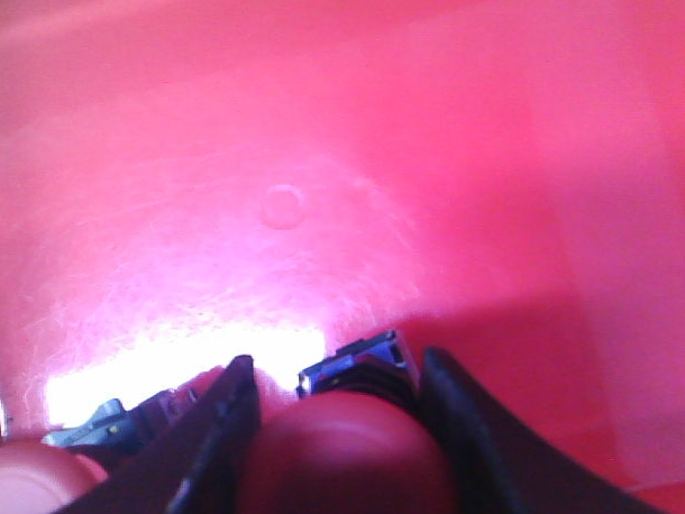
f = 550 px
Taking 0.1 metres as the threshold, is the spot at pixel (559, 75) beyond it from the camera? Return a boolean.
true
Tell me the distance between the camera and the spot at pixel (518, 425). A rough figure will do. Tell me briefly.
It's roughly 0.08 metres from the lens.
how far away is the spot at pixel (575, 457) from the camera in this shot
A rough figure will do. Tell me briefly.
0.17 metres from the camera.
